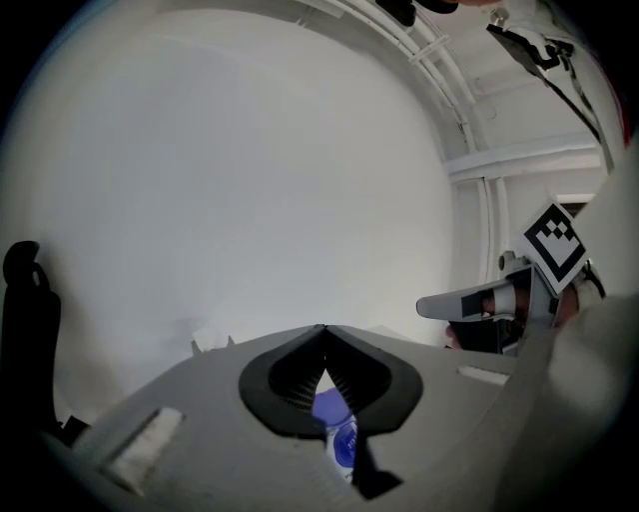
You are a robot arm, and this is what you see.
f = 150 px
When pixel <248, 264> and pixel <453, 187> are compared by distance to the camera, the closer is pixel <248, 264>.
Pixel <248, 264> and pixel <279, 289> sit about 11.8 cm from each other.
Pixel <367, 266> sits 61.6 cm from the camera.
